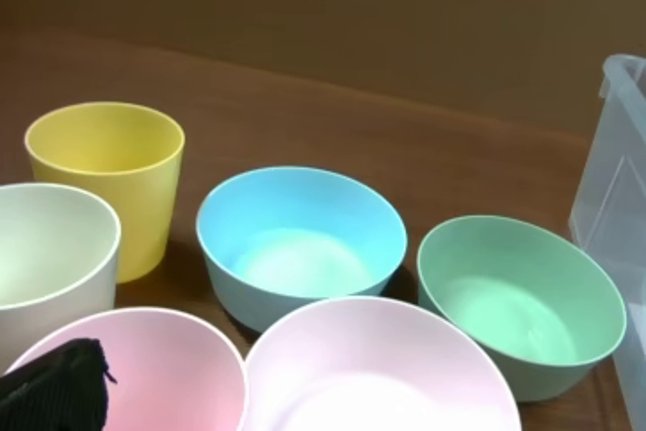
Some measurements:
<question>From the camera's view, to sweep the yellow cup away from the gripper, do you sweep to the right?</question>
<answer>no</answer>
<question>Suppose a fan blew on the yellow cup from the side that faces the centre of the picture. Which way would it get pushed, right or left?</question>
<answer>left</answer>
